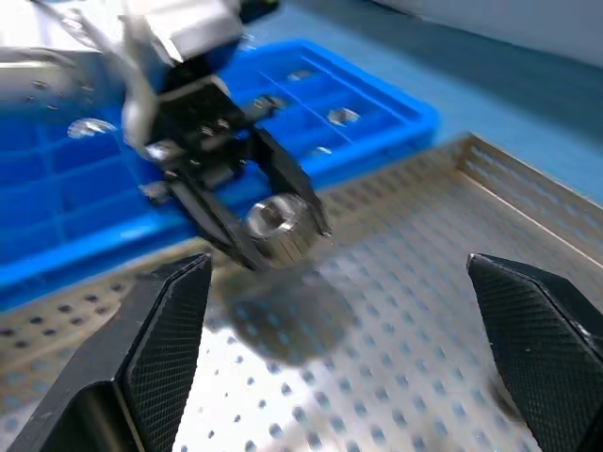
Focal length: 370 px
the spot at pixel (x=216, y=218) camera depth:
7 inches
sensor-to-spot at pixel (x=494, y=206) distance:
12 inches
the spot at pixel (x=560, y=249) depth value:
11 inches
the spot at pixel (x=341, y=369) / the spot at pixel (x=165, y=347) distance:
7 inches
